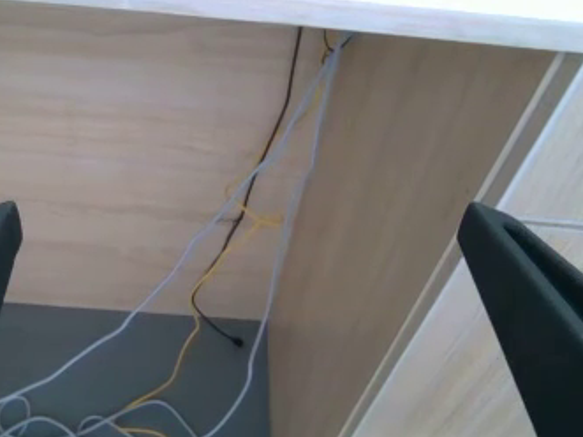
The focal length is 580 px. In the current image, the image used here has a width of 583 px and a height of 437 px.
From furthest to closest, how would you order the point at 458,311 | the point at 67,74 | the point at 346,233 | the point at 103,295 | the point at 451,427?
the point at 103,295 → the point at 67,74 → the point at 346,233 → the point at 451,427 → the point at 458,311

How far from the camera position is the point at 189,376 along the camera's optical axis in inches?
48.12

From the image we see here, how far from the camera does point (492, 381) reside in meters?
0.558

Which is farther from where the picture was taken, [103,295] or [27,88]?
[103,295]

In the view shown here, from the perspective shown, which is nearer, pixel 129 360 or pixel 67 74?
pixel 67 74

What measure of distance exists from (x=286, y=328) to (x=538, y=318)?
100.2cm

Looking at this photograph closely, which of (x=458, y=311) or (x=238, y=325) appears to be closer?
(x=458, y=311)

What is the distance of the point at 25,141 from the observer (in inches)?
38.30

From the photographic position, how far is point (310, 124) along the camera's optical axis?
968 millimetres

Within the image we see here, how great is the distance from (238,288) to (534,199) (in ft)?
3.049

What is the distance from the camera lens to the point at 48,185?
3.421 ft

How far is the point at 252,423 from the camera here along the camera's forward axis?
1180 millimetres

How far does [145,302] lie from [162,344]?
0.340 ft

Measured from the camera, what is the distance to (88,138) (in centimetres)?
97.5

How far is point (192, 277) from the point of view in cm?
123.3

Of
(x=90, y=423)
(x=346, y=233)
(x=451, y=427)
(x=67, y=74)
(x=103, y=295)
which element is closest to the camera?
(x=451, y=427)

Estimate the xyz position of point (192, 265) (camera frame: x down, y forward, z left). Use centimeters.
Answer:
(9.8, 120.6, 20.7)

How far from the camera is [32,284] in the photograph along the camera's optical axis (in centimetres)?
123.8

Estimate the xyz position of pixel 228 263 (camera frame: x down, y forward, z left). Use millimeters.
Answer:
(94, 1207, 133)

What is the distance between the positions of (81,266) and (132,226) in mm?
177

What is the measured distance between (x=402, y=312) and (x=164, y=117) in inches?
22.30

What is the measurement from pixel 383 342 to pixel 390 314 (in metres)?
0.036

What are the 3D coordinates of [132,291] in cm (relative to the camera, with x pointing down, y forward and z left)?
(16.3, 126.4, 35.2)
